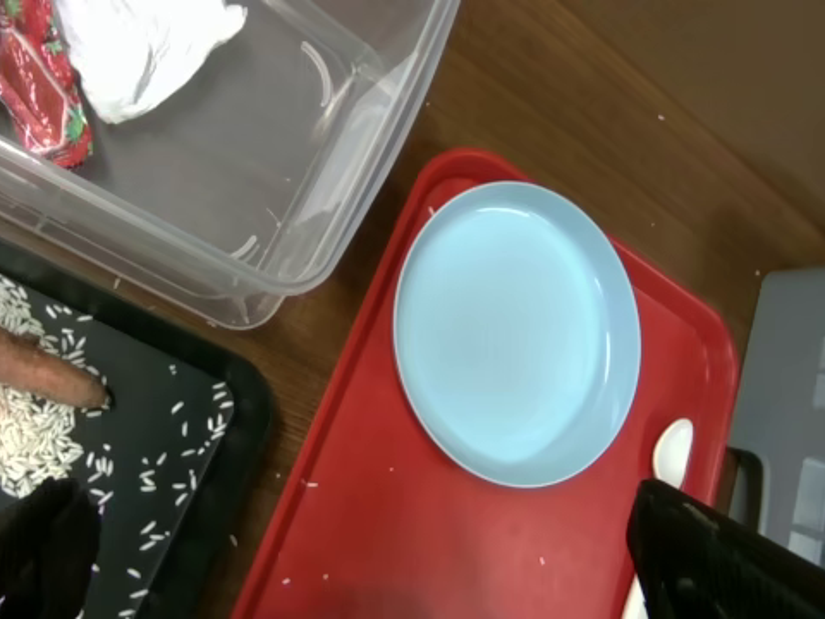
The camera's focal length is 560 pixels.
Prompt: Would you say the round plate located at <518, 332> is less than 20 cm from the gripper's fingertips? (yes/no)
Response: No.

Prompt: The black tray located at <200, 533>, left or right of the fingertips, and how much? I need it in cm.
Response: Best guess: 7.7 cm left.

Prompt: gripper has to go left to reach the red tray located at <403, 540>? (yes/no)
Response: No.

Prompt: Suppose you drive the end effector forward by 9 cm. Would you still come up short of the red tray located at <403, 540>? (yes/no)
Response: Yes.

Prompt: In the end effector frame, what up/down move lines me up with the red tray located at <403, 540>? I need it in cm.
Response: Offset is 17.8 cm down.

